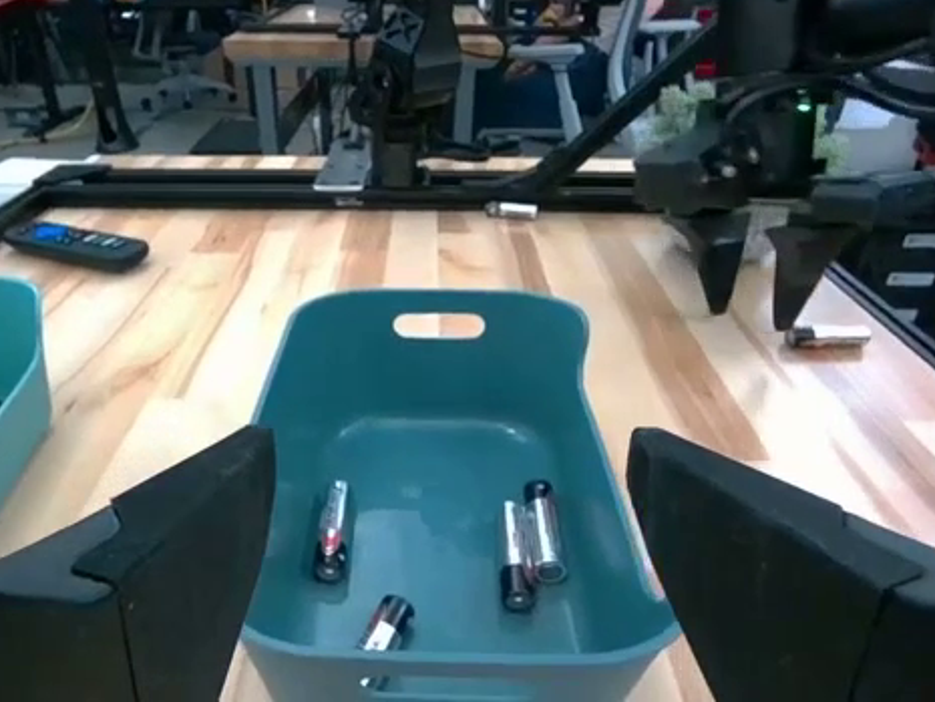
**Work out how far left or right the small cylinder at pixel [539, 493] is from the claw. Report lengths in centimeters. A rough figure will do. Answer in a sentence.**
To line the gripper up with the small cylinder at pixel [539, 493], it needs to move 6 cm to the right.

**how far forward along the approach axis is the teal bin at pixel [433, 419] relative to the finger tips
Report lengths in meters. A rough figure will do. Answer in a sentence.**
Along the tool axis, the teal bin at pixel [433, 419] sits beyond the tool tip by 0.23 m.

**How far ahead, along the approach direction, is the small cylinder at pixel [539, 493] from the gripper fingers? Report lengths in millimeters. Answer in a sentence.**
The approach depth from the fingertips to the small cylinder at pixel [539, 493] is about 166 mm.

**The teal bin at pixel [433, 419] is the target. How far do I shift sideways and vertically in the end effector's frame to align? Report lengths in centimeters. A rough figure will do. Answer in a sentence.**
In the tool frame, pointing the fingers straight at the teal bin at pixel [433, 419] calls for a shift of 1 cm to the right and 11 cm down.

